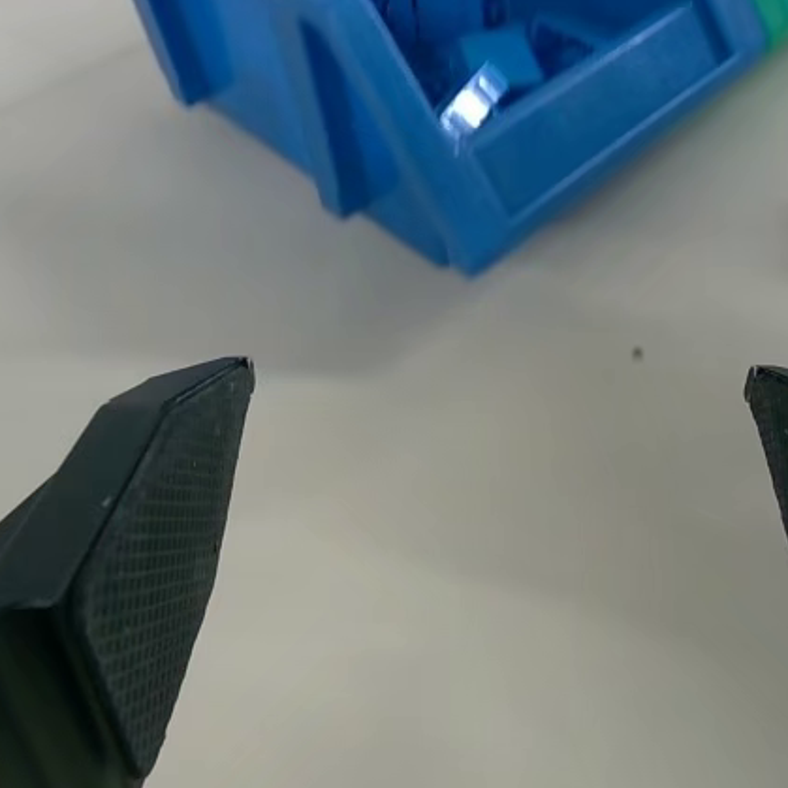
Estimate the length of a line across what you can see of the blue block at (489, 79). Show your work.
Real span ≈ 18.9 cm
Endpoints: (168, 79), (730, 79)
Span in the image = 730 - 168 = 562 px
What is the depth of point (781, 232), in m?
0.21
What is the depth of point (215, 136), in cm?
27.5
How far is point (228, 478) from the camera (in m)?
0.09
